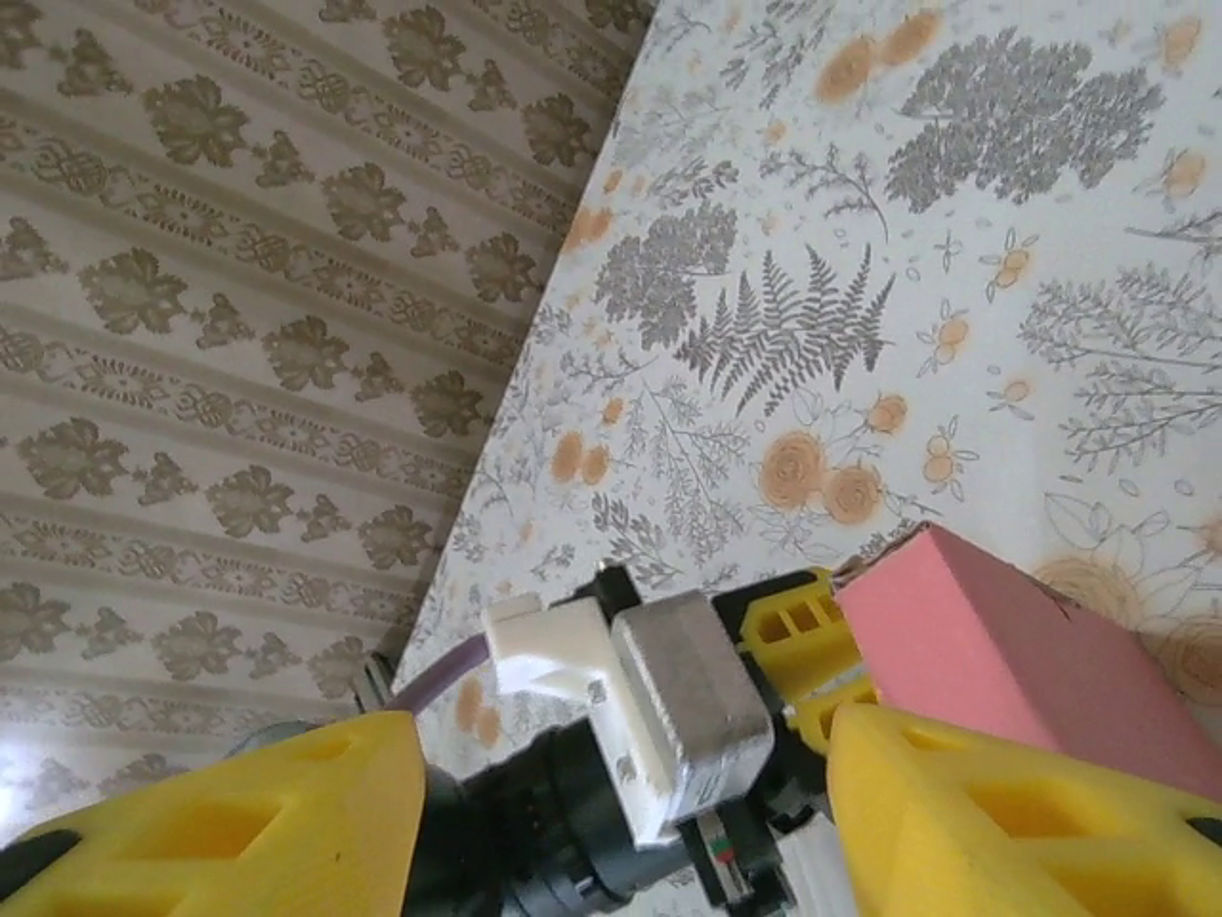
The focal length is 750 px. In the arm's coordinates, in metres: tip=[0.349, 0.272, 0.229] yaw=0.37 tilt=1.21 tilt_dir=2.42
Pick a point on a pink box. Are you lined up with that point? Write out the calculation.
Pink box: pixel (969, 644)
Where the gripper would land if lowered straight down: (1219, 820)
Gap right in the picture ≈ 0.006 m, after correcting for the viewing angle (in raw pixels, the point is left of the landing spot)
Gap up in the picture ≈ 0.026 m
Picture right, in the arm's axes = (cos(yaw), sin(yaw)) = (cos(0.37), sin(0.37)) = (0.932, 0.362)
Picture up, in the arm's axes = (-sin(yaw), cos(yaw)) = (-0.362, 0.932)
Move = gap right · picture right + gap up · picture up = 0.006 · (0.932, 0.362) + 0.026 · (-0.362, 0.932) = (-0.004, 0.026) m
New position = tip + move = (0.349, 0.272) + (-0.004, 0.026) = (0.345, 0.298) m
Length of the move = √((-0.004)² + 0.026²) = 0.026 m
Lined up (within 0.02 m)? 0.026 ≥ 0.02, so no
